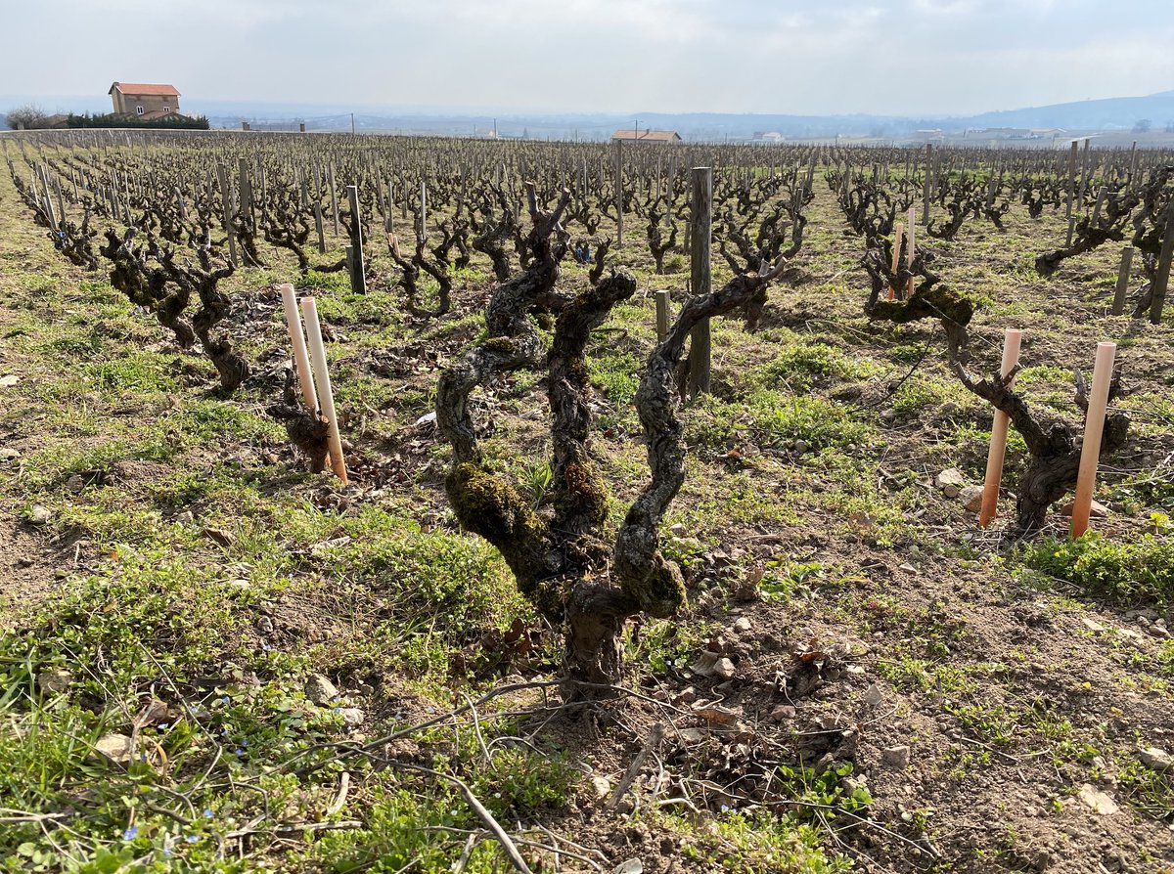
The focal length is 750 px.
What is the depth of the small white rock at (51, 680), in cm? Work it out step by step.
Edge pixels: (36, 681), (71, 681)
Real size ≈ 15.6 cm
Apparent size = 71 − 36 = 35 px
Depth = focal length × real size ÷ apparent size = 750 × 15.6 ÷ 35 = 334.3 cm
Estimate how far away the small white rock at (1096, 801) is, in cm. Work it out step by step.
Edge pixels: (1082, 786), (1114, 813)
Real size ≈ 16.7 cm
Apparent size = √((1114 − 1082)² + (813 − 786)²) = 42 px
Depth = focal length × real size ÷ apparent size = 750 × 16.7 ÷ 42 = 298.2 cm
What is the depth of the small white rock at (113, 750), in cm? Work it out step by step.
Edge pixels: (94, 748), (133, 748)
Real size ≈ 15.6 cm
Apparent size = 133 − 94 = 39 px
Depth = focal length × real size ÷ apparent size = 750 × 15.6 ÷ 39 = 300.0 cm
